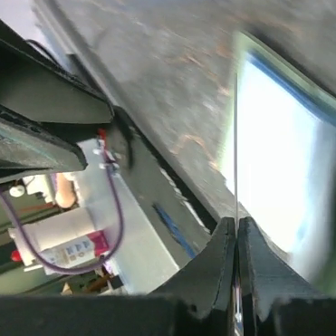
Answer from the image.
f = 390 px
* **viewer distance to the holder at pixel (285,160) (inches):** 7.9
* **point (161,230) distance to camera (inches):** 17.9
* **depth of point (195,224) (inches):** 14.5
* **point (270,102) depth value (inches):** 7.8
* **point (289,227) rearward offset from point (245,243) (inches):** 4.2
